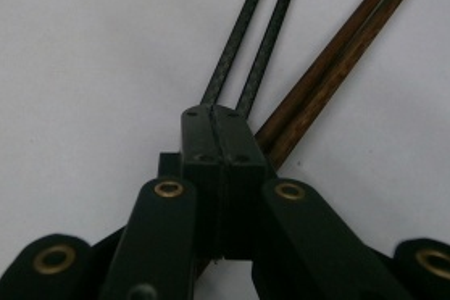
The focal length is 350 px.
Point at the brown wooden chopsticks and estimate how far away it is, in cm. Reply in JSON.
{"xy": [357, 34], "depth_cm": 13.2}
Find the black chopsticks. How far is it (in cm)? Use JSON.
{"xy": [247, 12], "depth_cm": 13.6}
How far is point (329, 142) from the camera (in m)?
0.118
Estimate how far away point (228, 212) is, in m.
0.073
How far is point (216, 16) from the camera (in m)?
0.138
